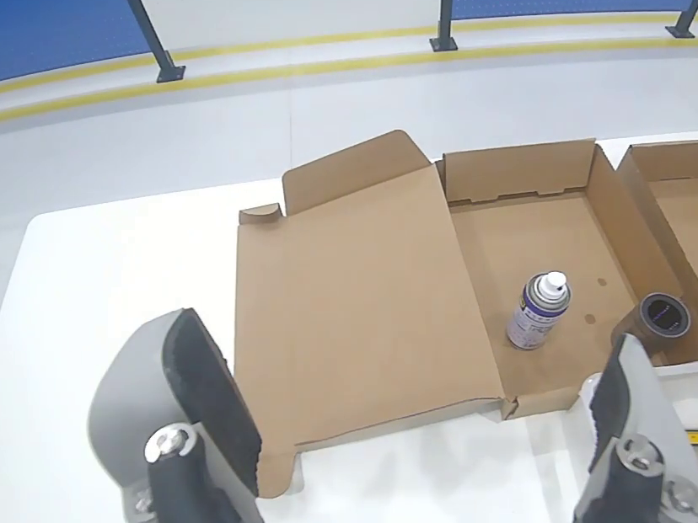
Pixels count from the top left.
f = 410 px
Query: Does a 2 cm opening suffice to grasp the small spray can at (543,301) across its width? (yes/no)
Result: No
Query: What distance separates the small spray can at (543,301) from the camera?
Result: 37.1 cm
